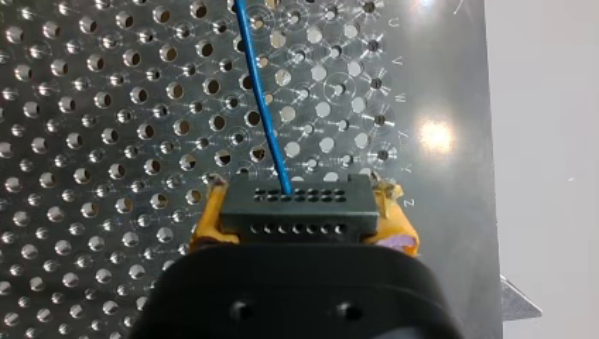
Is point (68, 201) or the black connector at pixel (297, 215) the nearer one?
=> black connector at pixel (297, 215)
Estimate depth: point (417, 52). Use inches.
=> 9.7
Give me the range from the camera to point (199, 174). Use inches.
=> 10.2
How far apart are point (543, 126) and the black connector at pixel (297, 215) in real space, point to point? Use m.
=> 0.216
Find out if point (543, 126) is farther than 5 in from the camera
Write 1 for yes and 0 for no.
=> 1
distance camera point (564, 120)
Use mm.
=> 262
